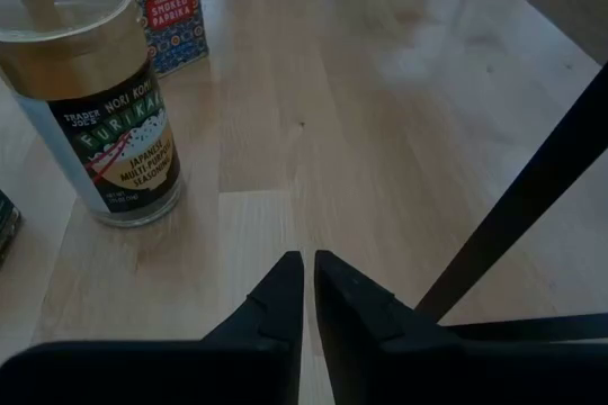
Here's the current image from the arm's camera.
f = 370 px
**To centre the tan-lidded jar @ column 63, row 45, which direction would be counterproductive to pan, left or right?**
right

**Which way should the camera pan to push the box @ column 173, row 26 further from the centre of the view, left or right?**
right

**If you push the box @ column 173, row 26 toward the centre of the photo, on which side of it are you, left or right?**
left

